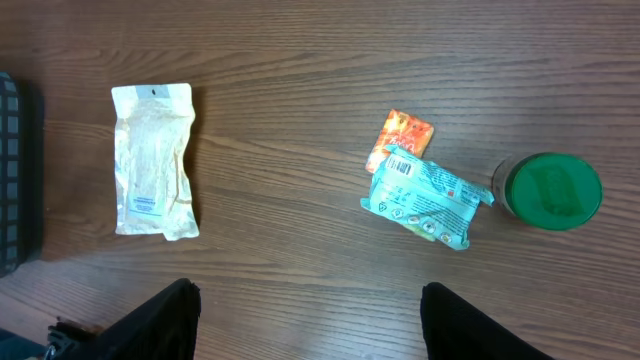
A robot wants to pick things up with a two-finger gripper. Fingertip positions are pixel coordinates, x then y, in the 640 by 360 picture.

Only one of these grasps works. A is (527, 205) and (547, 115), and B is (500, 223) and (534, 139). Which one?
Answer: B

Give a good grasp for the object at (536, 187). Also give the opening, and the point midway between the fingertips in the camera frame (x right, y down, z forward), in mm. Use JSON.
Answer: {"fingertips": [[528, 233], [557, 143]], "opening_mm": 87, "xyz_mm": [208, 10, 297]}

